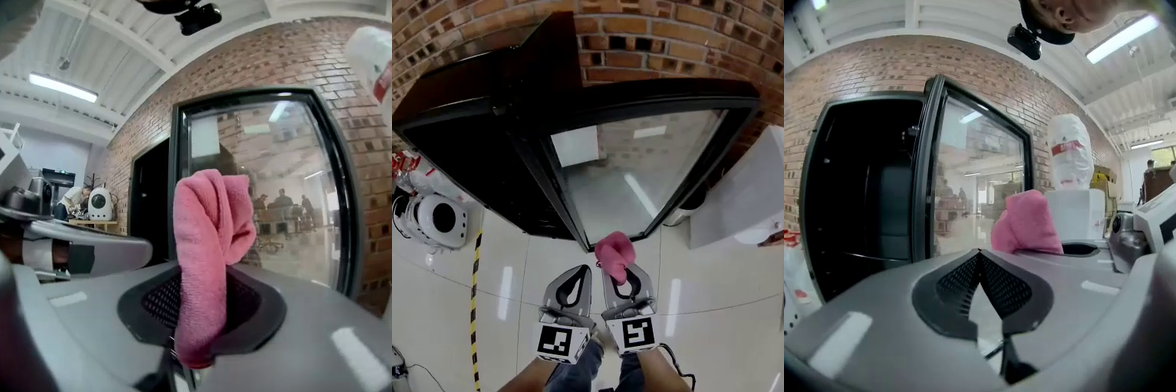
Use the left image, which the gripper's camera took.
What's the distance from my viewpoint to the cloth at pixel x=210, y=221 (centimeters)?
8.7 cm
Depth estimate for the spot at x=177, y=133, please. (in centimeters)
26.7 cm
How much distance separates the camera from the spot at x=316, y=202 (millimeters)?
170 mm
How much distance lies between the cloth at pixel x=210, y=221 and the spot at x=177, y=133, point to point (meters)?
0.246 m
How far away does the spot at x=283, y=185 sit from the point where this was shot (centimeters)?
20.3 cm
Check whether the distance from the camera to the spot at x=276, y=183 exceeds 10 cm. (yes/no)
yes
